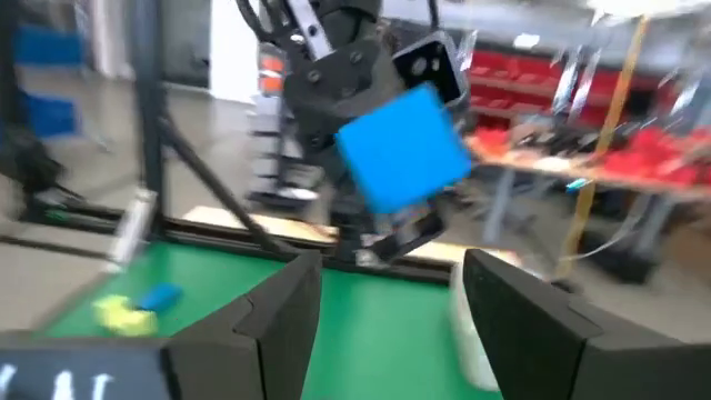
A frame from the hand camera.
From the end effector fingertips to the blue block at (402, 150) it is 3.4 cm.
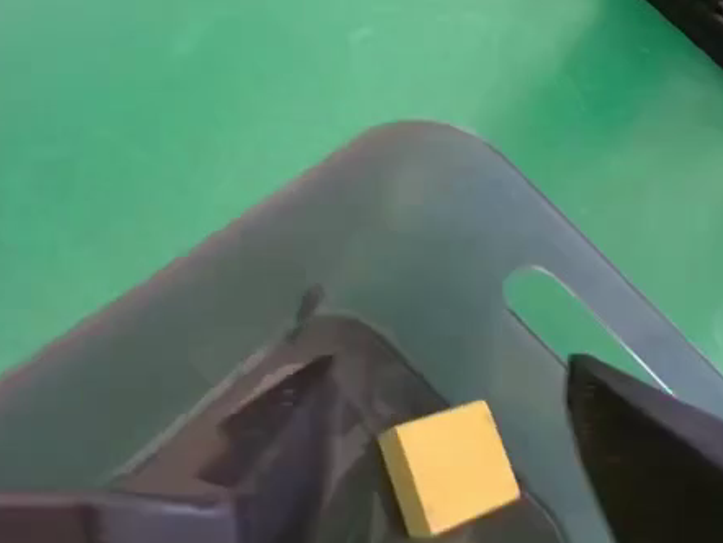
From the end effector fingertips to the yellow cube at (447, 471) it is 3.8 cm.
